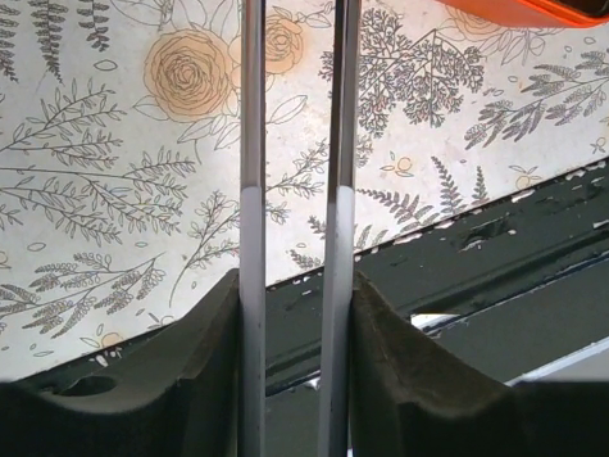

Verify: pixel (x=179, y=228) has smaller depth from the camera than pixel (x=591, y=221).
yes
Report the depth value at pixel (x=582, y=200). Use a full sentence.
In camera coordinates, pixel (x=582, y=200) has a depth of 32.1 cm.
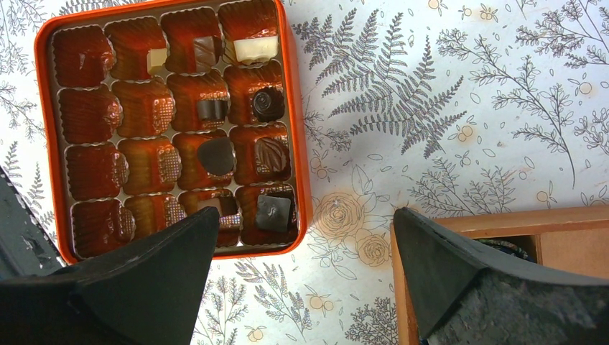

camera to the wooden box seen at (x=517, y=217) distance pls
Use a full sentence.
The camera sees the wooden box seen at (x=517, y=217) at a depth of 22.5 cm.
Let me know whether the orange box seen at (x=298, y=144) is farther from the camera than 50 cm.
no
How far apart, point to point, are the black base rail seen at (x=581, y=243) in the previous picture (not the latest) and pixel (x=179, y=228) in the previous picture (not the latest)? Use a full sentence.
The Euclidean distance from the black base rail seen at (x=581, y=243) in the previous picture (not the latest) to pixel (x=179, y=228) in the previous picture (not the latest) measures 23.6 cm.
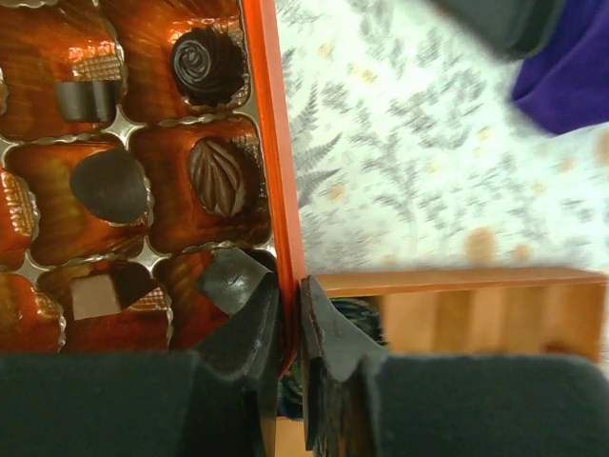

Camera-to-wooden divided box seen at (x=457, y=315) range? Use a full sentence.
The z-distance from the camera to the wooden divided box seen at (x=457, y=315) is 38.0 cm.
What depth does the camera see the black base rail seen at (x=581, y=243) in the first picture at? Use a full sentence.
Relative to the camera, the black base rail seen at (x=581, y=243) in the first picture sits at a depth of 33.0 cm.
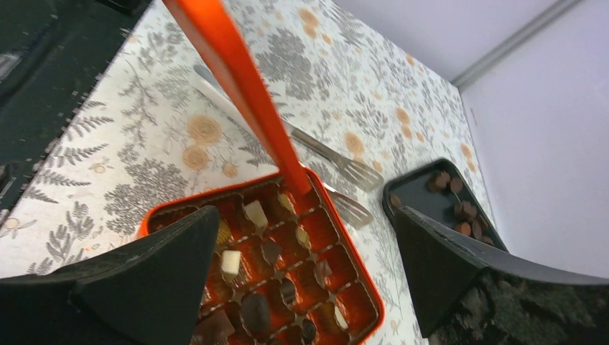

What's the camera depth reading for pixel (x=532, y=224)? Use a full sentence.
As far as I can tell, pixel (x=532, y=224) is 60.2 cm from the camera.
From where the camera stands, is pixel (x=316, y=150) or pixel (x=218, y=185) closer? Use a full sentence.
For pixel (x=316, y=150) versus pixel (x=218, y=185), closer to the camera is pixel (x=218, y=185).
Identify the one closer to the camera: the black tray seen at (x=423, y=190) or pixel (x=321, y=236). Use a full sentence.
Of the black tray seen at (x=423, y=190) and pixel (x=321, y=236), the lower depth value goes to pixel (x=321, y=236).
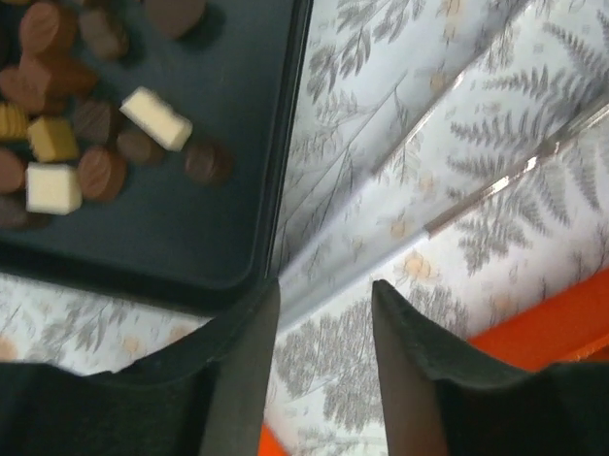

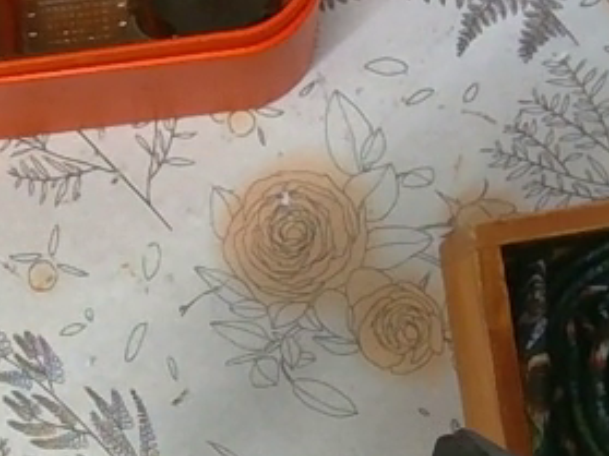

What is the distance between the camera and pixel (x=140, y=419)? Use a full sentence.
The range from the camera to pixel (x=140, y=419) is 27.8 cm.
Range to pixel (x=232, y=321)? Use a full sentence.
The depth of pixel (x=232, y=321) is 28.3 cm.
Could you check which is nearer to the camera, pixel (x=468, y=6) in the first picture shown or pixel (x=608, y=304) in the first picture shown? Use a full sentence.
Of pixel (x=468, y=6) in the first picture shown and pixel (x=608, y=304) in the first picture shown, the lower depth value goes to pixel (x=468, y=6) in the first picture shown.
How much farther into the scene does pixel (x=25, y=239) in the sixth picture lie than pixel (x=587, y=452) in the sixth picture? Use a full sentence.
From the camera, pixel (x=25, y=239) in the sixth picture is more distant than pixel (x=587, y=452) in the sixth picture by 5.8 cm.
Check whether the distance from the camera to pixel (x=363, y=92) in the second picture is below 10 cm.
no
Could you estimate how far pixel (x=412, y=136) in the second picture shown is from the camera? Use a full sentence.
The photo places pixel (x=412, y=136) in the second picture shown at a depth of 25.6 cm.
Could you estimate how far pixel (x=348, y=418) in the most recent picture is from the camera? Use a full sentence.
In camera coordinates, pixel (x=348, y=418) in the most recent picture has a depth of 28.0 cm.
